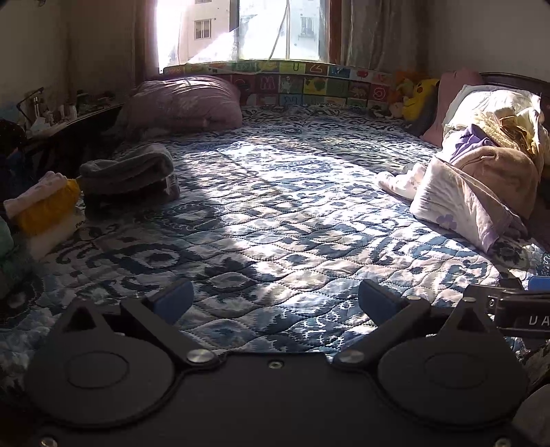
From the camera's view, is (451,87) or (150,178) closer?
(150,178)

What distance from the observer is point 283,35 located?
140.7 centimetres

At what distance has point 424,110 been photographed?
135.3cm

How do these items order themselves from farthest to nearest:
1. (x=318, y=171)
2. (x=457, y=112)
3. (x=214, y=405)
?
(x=457, y=112)
(x=318, y=171)
(x=214, y=405)

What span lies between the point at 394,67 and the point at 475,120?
1167mm

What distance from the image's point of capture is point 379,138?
3.992 ft

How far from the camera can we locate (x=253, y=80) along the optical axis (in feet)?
5.124

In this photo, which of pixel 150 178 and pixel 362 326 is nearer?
pixel 362 326

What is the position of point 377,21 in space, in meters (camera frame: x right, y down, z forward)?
(0.704, -1.393, 1.268)

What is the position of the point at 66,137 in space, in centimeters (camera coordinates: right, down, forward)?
(-113.0, -45.6, 97.4)

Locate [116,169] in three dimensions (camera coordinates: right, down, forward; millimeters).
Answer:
(-343, -112, 462)

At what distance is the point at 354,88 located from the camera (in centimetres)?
161.6

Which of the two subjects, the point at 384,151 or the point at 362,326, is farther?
the point at 384,151

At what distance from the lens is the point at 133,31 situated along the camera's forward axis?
1250 mm

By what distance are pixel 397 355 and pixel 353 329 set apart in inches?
10.45

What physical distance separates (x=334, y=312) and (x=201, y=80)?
56.18 inches

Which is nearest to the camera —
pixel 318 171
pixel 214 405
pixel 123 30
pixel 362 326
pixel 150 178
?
pixel 214 405

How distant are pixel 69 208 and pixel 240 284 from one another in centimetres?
40.7

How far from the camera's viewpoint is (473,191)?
422 millimetres

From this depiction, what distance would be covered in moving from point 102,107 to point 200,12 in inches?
37.15

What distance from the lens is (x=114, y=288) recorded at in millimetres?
325

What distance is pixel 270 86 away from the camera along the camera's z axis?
1602 millimetres

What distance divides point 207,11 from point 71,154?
1.315 meters
